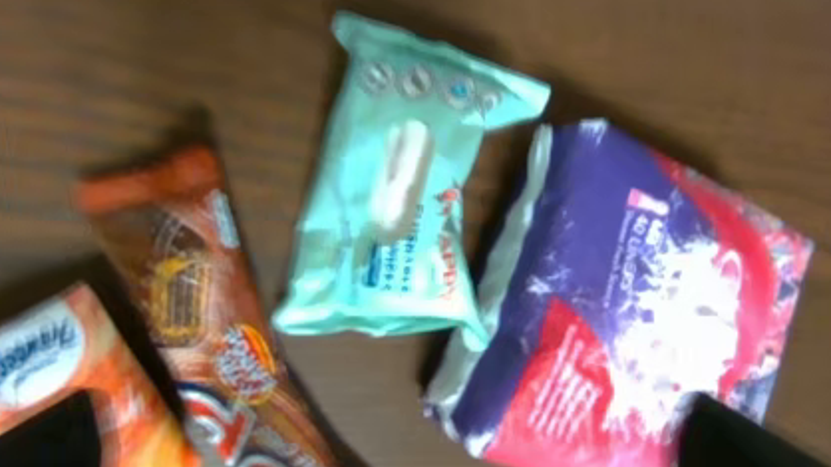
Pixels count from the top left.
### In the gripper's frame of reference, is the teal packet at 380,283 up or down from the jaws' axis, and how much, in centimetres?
down by 5.5

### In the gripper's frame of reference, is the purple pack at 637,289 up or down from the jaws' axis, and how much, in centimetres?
down by 6.0

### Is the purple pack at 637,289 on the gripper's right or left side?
right

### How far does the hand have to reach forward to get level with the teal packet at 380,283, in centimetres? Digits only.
12.0

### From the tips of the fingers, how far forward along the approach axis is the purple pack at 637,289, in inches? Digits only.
4.9

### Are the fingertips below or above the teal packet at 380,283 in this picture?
below

